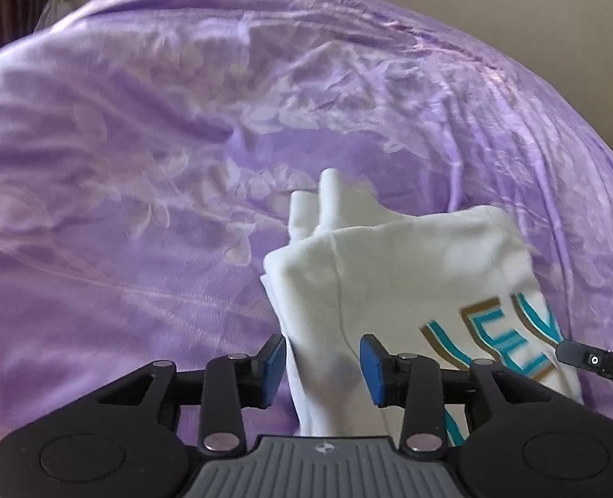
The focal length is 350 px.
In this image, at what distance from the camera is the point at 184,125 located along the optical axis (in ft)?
0.902

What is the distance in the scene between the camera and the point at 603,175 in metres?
0.556

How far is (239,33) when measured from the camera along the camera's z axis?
367 mm

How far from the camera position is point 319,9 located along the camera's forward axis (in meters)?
0.532

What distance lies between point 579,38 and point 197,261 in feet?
7.854

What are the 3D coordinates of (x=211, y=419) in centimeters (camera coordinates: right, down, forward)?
(-2.1, 3.7, 6.7)

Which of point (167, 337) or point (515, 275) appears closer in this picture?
point (167, 337)

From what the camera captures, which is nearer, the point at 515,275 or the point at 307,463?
the point at 307,463

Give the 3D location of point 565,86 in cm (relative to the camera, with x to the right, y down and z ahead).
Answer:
(163.3, -106.9, 155.2)

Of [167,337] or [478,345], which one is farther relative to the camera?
[478,345]

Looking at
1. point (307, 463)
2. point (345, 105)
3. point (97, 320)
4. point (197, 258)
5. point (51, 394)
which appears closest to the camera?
point (307, 463)

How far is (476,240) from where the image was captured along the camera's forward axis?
0.259 m

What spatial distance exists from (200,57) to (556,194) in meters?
0.529

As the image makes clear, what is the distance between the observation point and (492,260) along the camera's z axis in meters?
0.253

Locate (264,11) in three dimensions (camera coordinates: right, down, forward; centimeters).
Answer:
(-7.2, -38.4, 45.8)

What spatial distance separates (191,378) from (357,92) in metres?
0.392

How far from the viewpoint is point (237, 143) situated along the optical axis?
27.7 centimetres

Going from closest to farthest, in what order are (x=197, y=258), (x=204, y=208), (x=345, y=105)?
(x=197, y=258) < (x=204, y=208) < (x=345, y=105)

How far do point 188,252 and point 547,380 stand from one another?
0.265 meters

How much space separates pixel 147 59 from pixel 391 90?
315 mm

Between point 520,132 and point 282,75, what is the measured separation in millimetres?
440

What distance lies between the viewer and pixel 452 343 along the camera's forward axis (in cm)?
20.3

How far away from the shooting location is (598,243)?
40.6 centimetres
